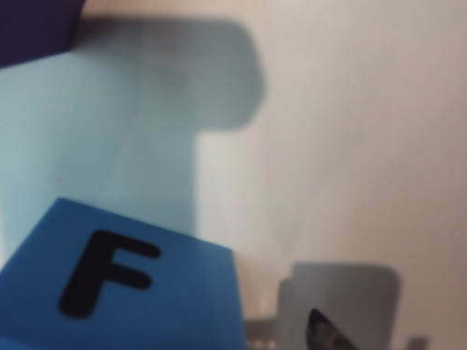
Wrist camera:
Own-frame vertical gripper shift toward the blue block at x=108, y=303	up
